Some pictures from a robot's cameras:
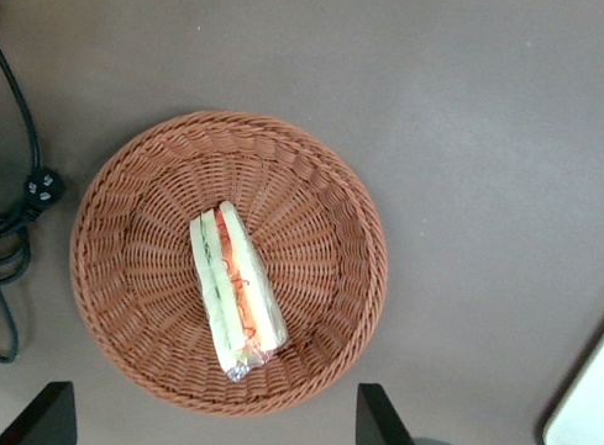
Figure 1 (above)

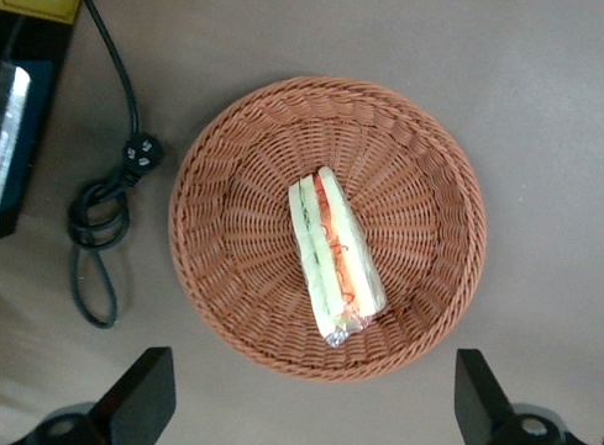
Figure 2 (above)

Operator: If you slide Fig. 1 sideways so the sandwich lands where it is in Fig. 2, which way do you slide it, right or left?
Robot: right
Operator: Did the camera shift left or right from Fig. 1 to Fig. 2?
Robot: left
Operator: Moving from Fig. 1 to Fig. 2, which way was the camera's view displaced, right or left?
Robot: left
